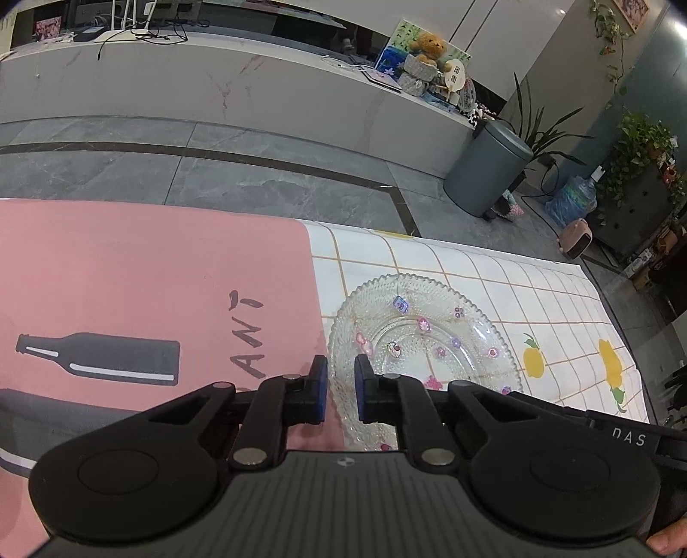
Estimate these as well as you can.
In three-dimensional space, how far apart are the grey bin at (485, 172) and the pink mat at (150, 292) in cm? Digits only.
133.4

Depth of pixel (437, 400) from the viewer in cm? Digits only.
9.4

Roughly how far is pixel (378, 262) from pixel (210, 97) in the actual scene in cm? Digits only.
107.0

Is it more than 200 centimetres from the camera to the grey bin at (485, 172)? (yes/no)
No

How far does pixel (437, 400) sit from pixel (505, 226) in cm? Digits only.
157.5

